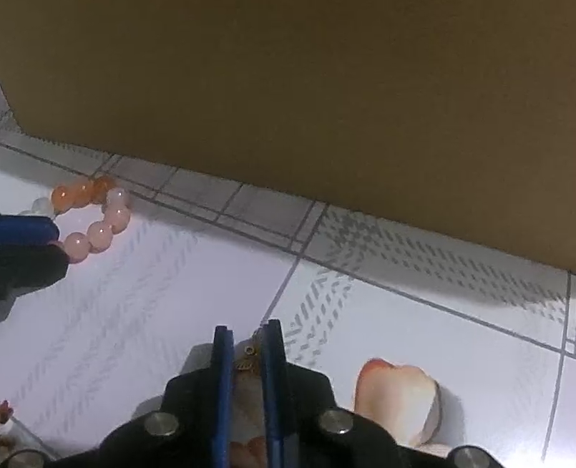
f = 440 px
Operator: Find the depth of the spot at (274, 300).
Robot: ~5.4 inches.
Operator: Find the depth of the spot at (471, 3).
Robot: ~3.2 inches.
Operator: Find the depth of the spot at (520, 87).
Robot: ~3.7 inches.
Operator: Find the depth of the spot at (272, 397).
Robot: ~3.6 inches.
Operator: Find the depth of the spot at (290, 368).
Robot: ~3.9 inches.
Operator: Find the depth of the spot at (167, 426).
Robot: ~3.0 inches.
